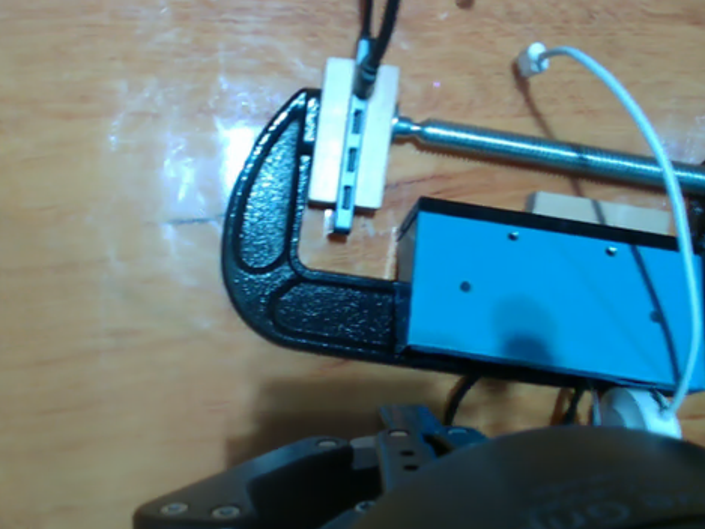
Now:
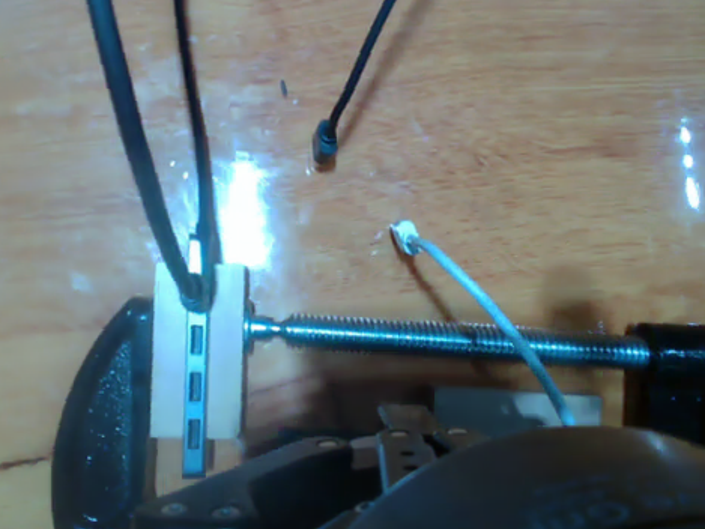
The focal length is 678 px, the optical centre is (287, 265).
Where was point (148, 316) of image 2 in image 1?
[316, 101]
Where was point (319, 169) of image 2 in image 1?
[459, 5]
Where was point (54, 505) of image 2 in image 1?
[224, 250]
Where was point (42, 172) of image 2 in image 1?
out of view
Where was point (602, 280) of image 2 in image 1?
[680, 125]
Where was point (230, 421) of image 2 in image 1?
[375, 193]
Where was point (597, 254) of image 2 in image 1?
[678, 103]
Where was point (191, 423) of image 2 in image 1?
[345, 188]
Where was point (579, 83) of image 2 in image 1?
out of view
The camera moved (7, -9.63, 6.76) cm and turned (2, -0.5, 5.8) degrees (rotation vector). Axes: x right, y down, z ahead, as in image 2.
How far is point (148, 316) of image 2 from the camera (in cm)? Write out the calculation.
Match in image 1: (316, 101)
Lens distortion: small
Corrected for the turn = (316, 101) rotated by (-2, 0.5, -5.8) degrees = (306, 123)
Disparity in y = 123 - 316 = -193 px
Pixels from centre = 123 - 265 = -142 px
Depth = (focal length * move down - pixels from centre * move ahead) / disparity = (678 * (-9.63) - (-142) * 6.76) / (-193) = (-6529.14 - (-959.92)) / (-193) = -5569.22 / (-193) = 28.9 cm
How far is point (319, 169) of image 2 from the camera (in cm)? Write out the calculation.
Match in image 1: (459, 5)
Lens distortion: small
Corrected for the turn = (459, 5) rotated by (-2, 0.5, -5.8) degrees = (437, 15)
Disparity in y = 15 - 169 = -154 px
Pixels from centre = 15 - 265 = -250 px
Depth = (focal length * move down - pixels from centre * move ahead) / disparity = (678 * (-9.63) - (-250) * 6.76) / (-154) = (-6529.14 - (-1690)) / (-154) = -4839.14 / (-154) = 31.4 cm
